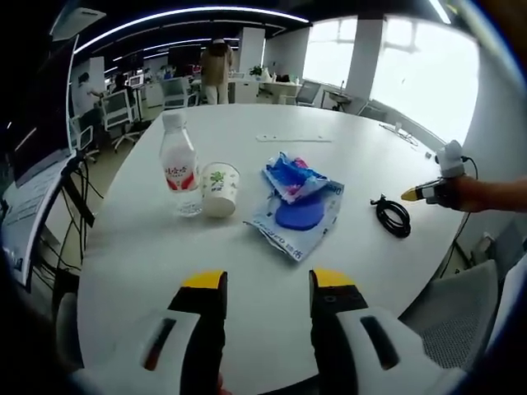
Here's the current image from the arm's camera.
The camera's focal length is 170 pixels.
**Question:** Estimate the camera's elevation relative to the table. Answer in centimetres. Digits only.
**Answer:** 22.5

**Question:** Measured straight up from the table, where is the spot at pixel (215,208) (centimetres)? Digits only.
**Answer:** 2.7

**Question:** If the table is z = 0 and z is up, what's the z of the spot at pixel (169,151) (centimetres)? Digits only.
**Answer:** 12.6

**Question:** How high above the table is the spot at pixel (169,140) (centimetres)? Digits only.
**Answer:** 13.9

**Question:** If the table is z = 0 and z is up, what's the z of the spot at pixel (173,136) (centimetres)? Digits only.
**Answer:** 14.3

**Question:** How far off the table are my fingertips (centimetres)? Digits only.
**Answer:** 10.6

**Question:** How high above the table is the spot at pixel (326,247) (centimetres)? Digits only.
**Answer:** 0.0

